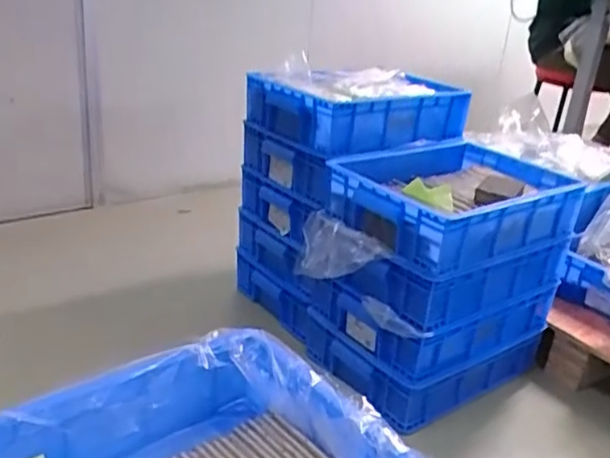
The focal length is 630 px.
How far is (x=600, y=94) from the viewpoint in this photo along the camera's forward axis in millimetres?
2203

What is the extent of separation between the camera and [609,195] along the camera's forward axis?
148.3cm

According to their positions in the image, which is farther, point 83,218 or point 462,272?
point 83,218

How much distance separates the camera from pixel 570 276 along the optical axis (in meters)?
1.344

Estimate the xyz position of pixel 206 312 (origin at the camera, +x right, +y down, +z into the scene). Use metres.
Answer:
(-0.227, 0.192, 1.445)

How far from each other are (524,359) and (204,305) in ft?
2.336

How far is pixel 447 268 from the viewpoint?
99.4 centimetres

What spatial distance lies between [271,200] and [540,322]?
0.603 m

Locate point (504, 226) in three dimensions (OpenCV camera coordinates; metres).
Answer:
(0.333, -0.003, 1.044)

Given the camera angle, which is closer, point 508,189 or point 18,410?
point 18,410

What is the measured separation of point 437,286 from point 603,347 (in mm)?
434

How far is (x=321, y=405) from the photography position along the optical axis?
0.691 metres

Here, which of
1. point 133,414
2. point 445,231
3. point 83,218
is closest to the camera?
point 133,414

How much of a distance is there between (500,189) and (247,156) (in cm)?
59.1

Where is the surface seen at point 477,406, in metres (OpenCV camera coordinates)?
(0.333, 0.343, 1.209)

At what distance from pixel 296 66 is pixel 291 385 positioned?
0.724 metres

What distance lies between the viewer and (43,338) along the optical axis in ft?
4.419

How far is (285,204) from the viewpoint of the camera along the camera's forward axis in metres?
1.368

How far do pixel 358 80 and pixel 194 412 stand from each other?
853 millimetres

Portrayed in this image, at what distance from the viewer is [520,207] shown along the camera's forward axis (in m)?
1.059

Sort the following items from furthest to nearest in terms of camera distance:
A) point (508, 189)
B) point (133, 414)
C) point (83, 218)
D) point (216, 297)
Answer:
point (83, 218) → point (216, 297) → point (508, 189) → point (133, 414)

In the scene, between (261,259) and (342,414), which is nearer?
(342,414)

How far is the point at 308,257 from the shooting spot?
3.808 feet
